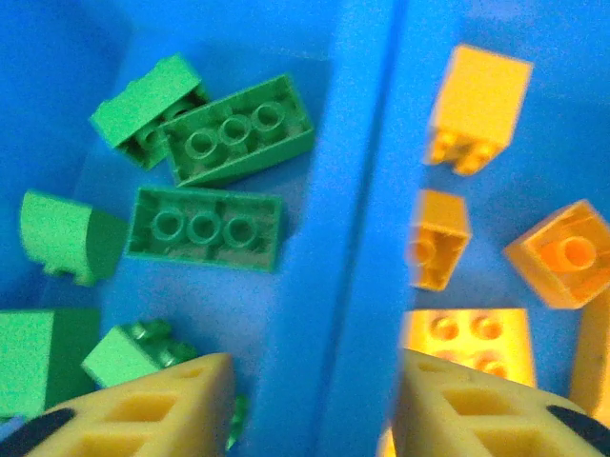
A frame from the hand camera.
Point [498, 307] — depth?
Somewhere near 16.5 cm.
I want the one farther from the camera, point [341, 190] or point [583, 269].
Point [583, 269] lies farther out.
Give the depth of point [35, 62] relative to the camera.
Around 16.4 cm.
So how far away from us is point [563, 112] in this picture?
Estimated at 18.0 cm.
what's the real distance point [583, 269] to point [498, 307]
approx 3.8 cm
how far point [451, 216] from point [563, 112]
About 9.1 cm apart.
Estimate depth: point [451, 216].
Roughly 14.9 cm.
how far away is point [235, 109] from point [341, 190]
approx 12.6 cm
